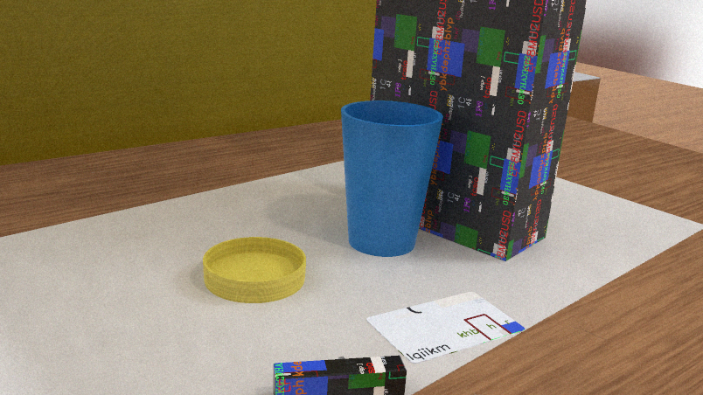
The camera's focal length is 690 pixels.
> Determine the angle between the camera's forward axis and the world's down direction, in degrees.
69
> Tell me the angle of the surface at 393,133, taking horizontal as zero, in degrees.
84
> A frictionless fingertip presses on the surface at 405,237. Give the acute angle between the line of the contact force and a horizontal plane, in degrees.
6
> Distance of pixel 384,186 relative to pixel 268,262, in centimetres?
9.8
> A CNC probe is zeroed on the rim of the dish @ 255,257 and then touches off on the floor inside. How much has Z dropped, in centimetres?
1.2
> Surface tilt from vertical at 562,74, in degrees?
0
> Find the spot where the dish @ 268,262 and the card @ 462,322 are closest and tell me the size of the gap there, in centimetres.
5.5
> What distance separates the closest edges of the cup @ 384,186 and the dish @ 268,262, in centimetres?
5.1
